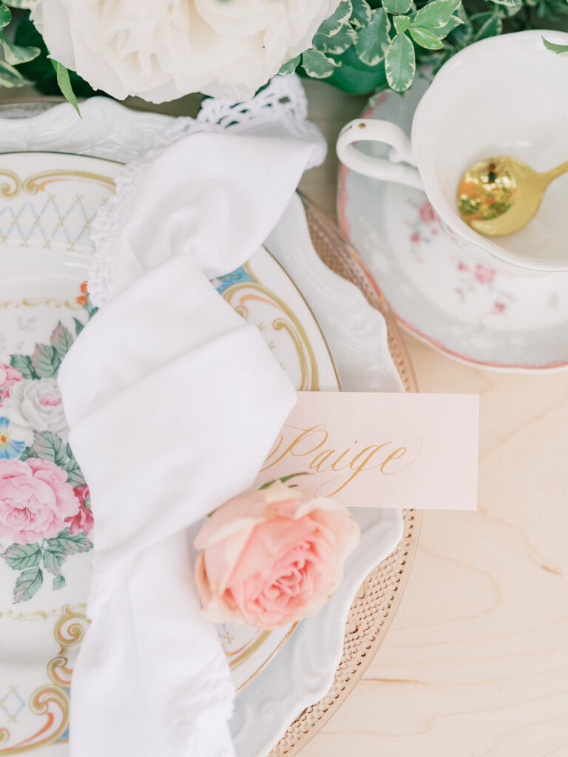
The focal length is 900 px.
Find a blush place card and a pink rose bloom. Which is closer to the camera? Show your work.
Blush place card: at (381, 449), depth: about 34.2 cm
Pink rose bloom: at (272, 557), depth: about 27.9 cm
Comparison: 27.9 < 34.2
Closer to the camera: pink rose bloom
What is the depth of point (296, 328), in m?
0.349
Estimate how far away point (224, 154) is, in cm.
33.7
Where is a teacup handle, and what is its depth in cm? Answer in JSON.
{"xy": [379, 163], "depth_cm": 34.0}
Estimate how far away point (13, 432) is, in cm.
35.4
